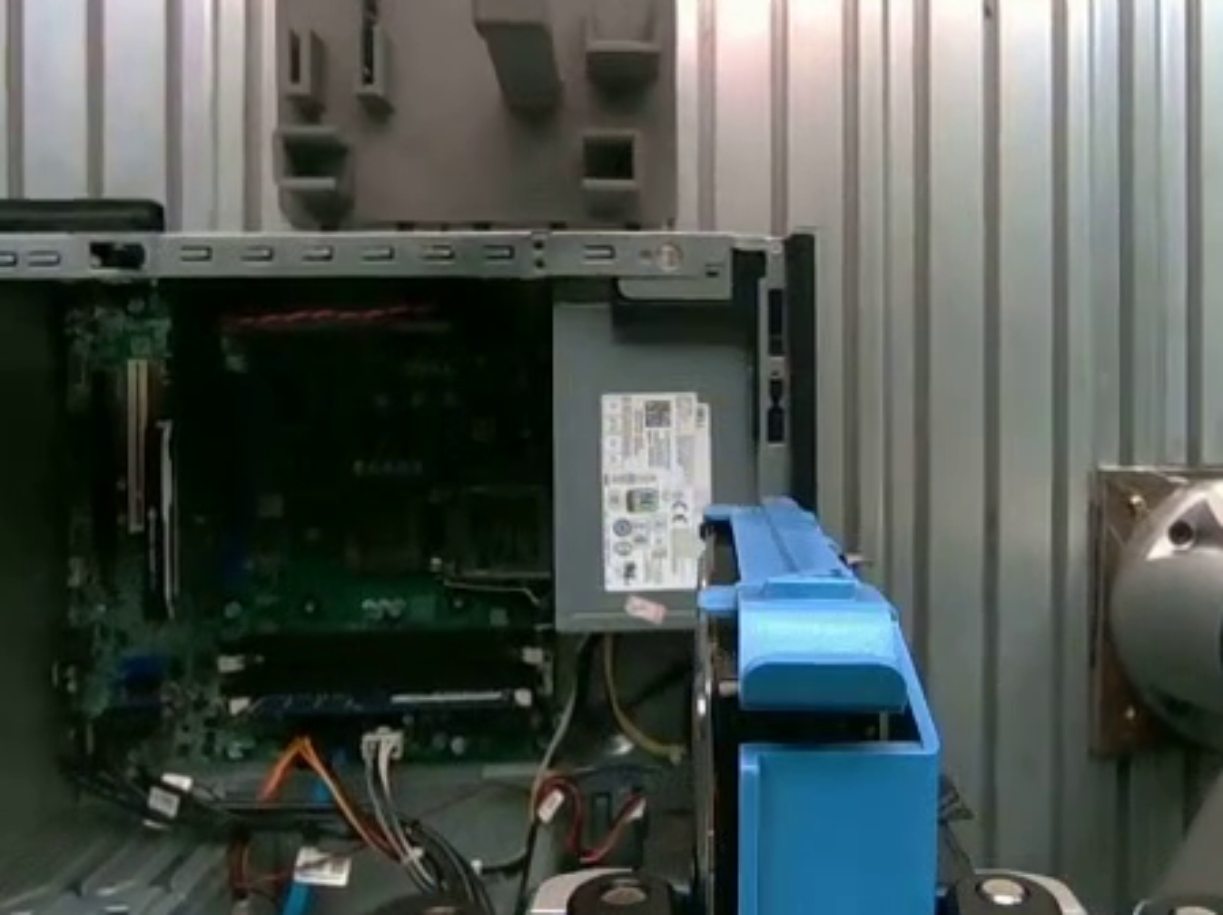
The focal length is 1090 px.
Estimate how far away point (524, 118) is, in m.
0.571
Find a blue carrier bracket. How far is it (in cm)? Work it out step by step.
Location: (840, 815)
Endpoints: (738, 761), (938, 741)
Size in pixels = √((938 − 738)² + (761 − 741)²) = 201 px
Physical size ≈ 2.1 cm
Depth = focal length × physical size ÷ size in pixels = 1090 × 2.1 ÷ 201 = 11.4 cm
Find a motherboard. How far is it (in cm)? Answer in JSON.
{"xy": [311, 477], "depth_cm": 55.0}
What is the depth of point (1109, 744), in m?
0.606
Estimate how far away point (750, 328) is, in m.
0.427
